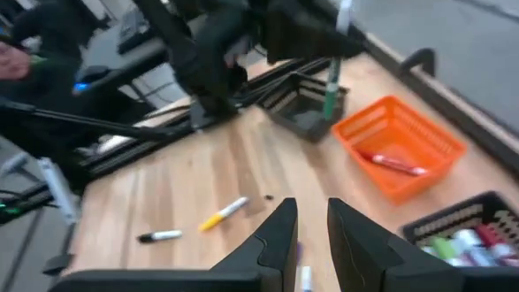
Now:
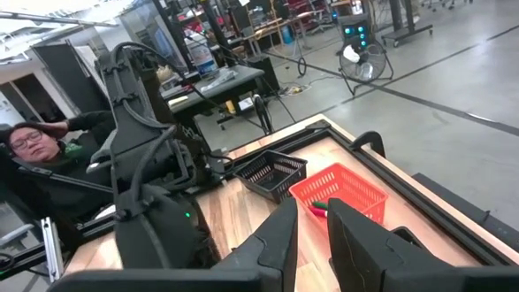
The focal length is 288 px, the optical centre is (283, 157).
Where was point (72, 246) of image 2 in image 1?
[81, 185]
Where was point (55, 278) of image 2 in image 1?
[71, 221]
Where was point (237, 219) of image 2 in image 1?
[264, 157]
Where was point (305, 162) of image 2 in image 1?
[345, 91]
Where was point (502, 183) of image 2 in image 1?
out of view
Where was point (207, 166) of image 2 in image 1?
[219, 93]
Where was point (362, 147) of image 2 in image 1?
[412, 69]
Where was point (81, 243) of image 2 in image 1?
[91, 181]
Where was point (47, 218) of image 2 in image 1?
[46, 158]
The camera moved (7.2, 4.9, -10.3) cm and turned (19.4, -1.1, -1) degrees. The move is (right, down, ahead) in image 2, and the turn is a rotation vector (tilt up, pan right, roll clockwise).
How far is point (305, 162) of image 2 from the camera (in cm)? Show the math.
Match in image 1: (345, 91)
Lens distortion: small
With the camera's turn undone = (345, 91) rotated by (-19.4, 1.1, 1) degrees = (350, 191)
Shift in x = 350 - 305 = 45 px
Pixels from centre = 350 - 283 = 67 px
Depth = (focal length × move right - pixels from centre × move ahead) / shift = (288 × 7.2 - 67 × (-10.3)) / 45 = (2073.6 - (-690.1)) / 45 = 2763.7 / 45 = 61.4 cm
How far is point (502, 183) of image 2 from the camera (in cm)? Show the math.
Match in image 1: out of view, so can't triangulate
Estimated depth ≈ 156.6 cm
